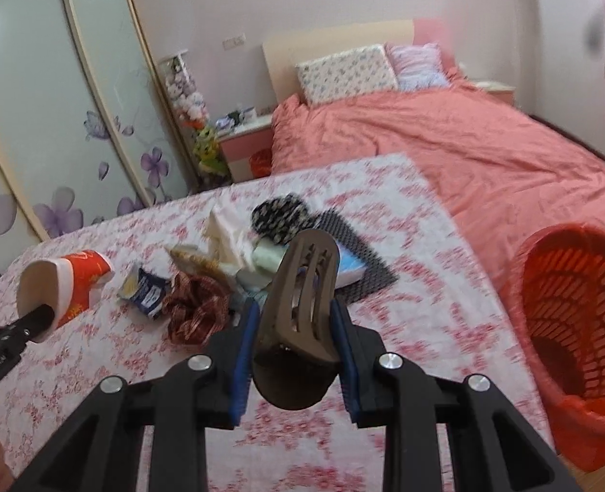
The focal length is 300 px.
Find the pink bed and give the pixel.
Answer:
(466, 152)

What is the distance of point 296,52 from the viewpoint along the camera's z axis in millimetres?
1854

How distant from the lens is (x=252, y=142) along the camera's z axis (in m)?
1.99

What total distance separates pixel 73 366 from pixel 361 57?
224.0 centimetres

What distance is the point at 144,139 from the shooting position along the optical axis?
1.75 metres

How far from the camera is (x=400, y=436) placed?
0.05 meters

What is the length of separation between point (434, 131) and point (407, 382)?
1.43m

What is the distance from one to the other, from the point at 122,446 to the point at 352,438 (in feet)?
0.60

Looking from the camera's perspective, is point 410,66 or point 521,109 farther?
point 521,109

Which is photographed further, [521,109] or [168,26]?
[521,109]

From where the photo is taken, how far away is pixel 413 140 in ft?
3.89

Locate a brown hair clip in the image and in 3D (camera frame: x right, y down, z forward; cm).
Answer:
(302,292), at (0.0, 1.7, 11.1)

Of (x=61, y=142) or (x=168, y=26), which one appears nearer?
(x=61, y=142)

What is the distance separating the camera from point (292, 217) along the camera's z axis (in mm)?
343

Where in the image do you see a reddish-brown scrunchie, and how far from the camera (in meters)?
(196, 311), 0.261 meters

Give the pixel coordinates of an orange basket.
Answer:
(597, 321)

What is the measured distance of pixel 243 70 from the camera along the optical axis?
1.99m

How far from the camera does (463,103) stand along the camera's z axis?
1453mm

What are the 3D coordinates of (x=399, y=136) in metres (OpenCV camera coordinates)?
(0.449, -0.499, 1.253)

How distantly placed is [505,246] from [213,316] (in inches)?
25.79

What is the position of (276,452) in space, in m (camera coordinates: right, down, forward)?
(-0.019, 0.156, 0.184)
